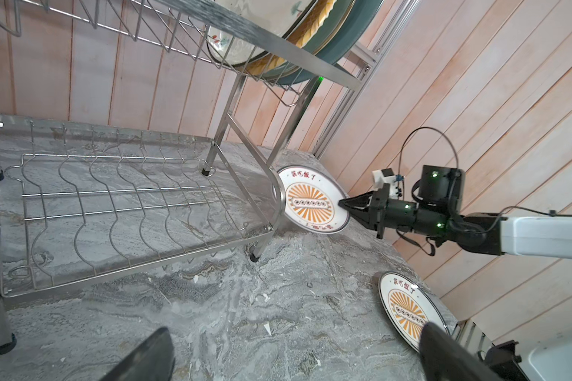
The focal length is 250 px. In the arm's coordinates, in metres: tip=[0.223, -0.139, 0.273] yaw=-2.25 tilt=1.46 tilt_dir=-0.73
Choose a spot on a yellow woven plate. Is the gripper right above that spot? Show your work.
Yellow woven plate: at (301, 35)
Spot straight below the gripper: below the picture
Gap right in the picture ≈ -0.029 m
Gap up in the picture ≈ 0.244 m
Picture right, in the arm's axes = (cos(yaw), sin(yaw)) = (cos(-2.25), sin(-2.25)) = (-0.628, -0.778)
Picture up, in the arm's axes = (-sin(yaw), cos(yaw)) = (0.778, -0.628)
Move = gap right × picture right + gap up × picture up = -0.029 × (-0.628, -0.778) + 0.244 × (0.778, -0.628) = (0.208, -0.131) m
Goal = tip + move = (0.223, -0.139) + (0.208, -0.131) = (0.431, -0.270) m
Distance to move = √(0.208² + (-0.131)²) = 0.246 m
Lined up (within 0.02 m)? 0.246 ≥ 0.02, so no
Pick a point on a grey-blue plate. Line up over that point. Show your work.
Grey-blue plate: at (366, 3)
Spot straight below the gripper: below the picture
Gap right in the picture ≈ 0.018 m
Gap up in the picture ≈ 0.258 m
Picture right, in the arm's axes = (cos(yaw), sin(yaw)) = (cos(-2.25), sin(-2.25)) = (-0.628, -0.778)
Picture up, in the arm's axes = (-sin(yaw), cos(yaw)) = (0.778, -0.628)
Move = gap right × picture right + gap up × picture up = 0.018 × (-0.628, -0.778) + 0.258 × (0.778, -0.628) = (0.189, -0.176) m
Goal = tip + move = (0.223, -0.139) + (0.189, -0.176) = (0.412, -0.315) m
Distance to move = √(0.189² + (-0.176)²) = 0.258 m
Lined up already (within 0.02 m)? 0.258 ≥ 0.02, so no
